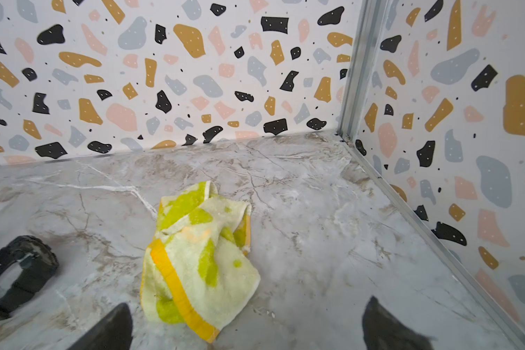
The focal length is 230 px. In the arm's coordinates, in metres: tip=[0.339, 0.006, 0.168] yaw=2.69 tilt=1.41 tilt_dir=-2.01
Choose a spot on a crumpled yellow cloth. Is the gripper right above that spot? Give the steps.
Crumpled yellow cloth: at (202, 262)
Where the gripper would land: below the image
Offset right in the image ≈ -0.051 m
Offset up in the image ≈ 0.093 m
Image right, in the arm's axes = (cos(yaw), sin(yaw)) = (cos(2.69), sin(2.69)) = (-0.900, 0.436)
Image up, in the arm's axes = (-sin(yaw), cos(yaw)) = (-0.436, -0.900)
Move = offset right * image right + offset up * image up = -0.051 * (-0.900, 0.436) + 0.093 * (-0.436, -0.900) = (0.005, -0.106) m
New position = tip + move = (0.339, 0.006) + (0.005, -0.106) = (0.344, -0.100) m
Length of the move = sqrt(0.005^2 + (-0.106)^2) = 0.106 m
Lined up (within 0.02 m)? 0.106 >= 0.02, so no
